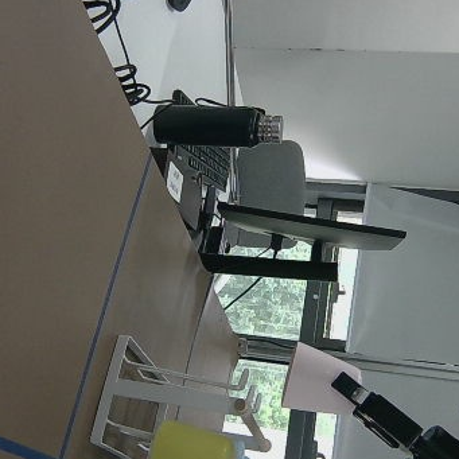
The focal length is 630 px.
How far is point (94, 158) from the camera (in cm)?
66.9
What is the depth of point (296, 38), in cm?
237.3
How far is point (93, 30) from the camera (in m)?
0.64
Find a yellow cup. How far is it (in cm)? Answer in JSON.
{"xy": [191, 456], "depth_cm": 69.4}
